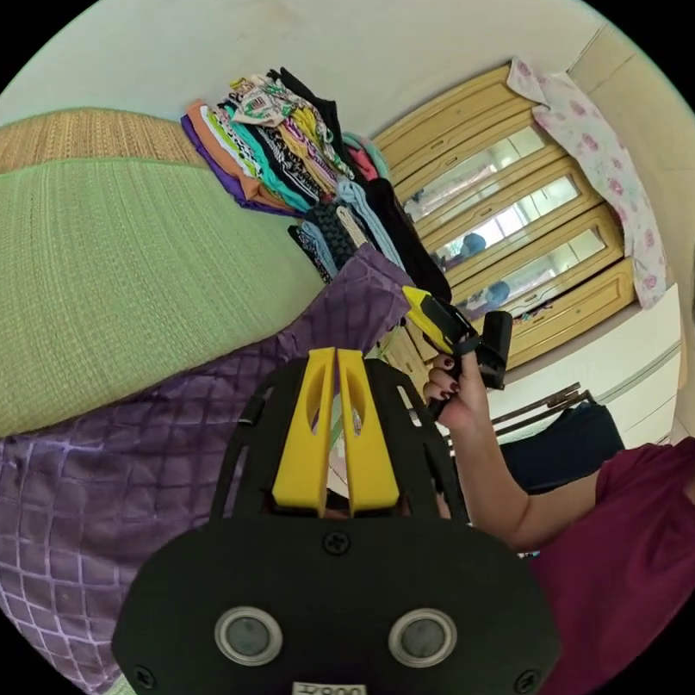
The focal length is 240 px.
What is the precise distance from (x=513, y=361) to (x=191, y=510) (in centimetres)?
245.9

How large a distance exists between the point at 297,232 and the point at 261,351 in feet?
1.972

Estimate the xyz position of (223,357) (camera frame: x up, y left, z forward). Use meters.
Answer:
(-0.017, 0.224, 0.404)

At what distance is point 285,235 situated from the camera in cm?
83.4

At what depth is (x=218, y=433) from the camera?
321 millimetres

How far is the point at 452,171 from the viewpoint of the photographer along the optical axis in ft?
5.015

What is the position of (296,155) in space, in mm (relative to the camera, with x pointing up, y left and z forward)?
(594, 149, 606)

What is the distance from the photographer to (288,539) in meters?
0.045

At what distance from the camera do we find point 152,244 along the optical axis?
1.250 feet

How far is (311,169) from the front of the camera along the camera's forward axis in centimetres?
70.7

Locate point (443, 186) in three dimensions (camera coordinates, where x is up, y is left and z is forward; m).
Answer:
(1.272, -0.759, 1.602)

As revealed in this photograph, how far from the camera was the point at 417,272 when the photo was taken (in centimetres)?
83.5

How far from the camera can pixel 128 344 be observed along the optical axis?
287mm

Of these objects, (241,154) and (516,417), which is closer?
(241,154)

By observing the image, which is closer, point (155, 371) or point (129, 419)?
point (129, 419)

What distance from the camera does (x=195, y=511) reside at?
235 millimetres

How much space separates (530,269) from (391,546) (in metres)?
2.280

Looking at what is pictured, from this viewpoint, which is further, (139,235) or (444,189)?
(444,189)

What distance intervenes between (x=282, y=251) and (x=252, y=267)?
0.188 meters

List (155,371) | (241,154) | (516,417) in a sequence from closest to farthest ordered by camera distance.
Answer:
(155,371), (241,154), (516,417)

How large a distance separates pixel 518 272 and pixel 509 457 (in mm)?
1453

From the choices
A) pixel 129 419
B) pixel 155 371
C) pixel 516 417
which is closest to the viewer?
pixel 129 419

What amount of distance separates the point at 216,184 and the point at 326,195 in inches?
18.69
